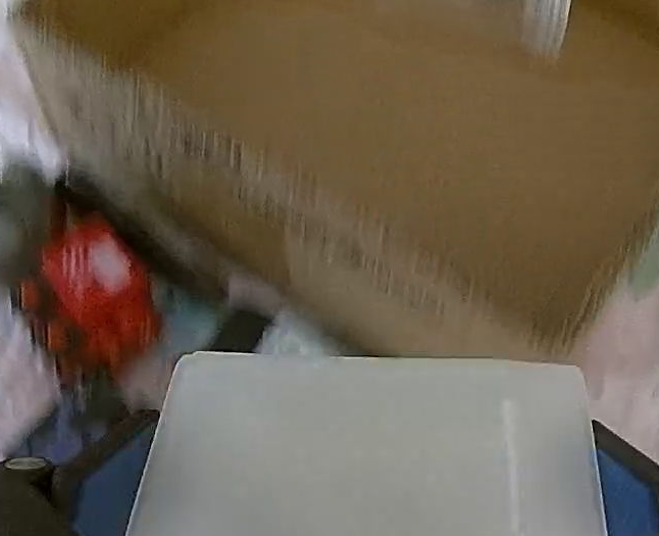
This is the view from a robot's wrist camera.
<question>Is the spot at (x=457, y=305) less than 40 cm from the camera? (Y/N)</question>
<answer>Y</answer>
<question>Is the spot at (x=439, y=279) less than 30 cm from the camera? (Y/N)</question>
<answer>Y</answer>
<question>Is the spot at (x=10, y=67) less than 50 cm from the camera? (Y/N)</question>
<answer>Y</answer>
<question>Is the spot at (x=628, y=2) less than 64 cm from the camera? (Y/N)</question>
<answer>Y</answer>
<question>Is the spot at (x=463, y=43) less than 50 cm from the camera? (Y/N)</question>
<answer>Y</answer>
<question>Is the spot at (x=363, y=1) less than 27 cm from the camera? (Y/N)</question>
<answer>N</answer>
